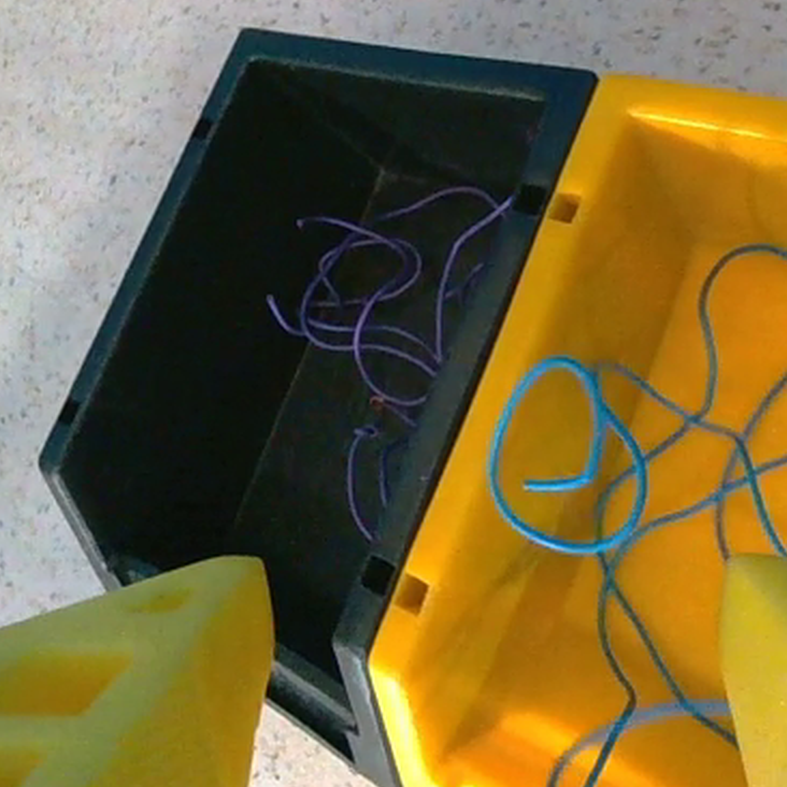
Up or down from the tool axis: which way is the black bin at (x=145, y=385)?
down

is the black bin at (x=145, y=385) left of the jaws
yes

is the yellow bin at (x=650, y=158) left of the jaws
no

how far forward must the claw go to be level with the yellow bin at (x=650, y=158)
127 millimetres

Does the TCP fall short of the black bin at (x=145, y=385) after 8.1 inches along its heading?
no

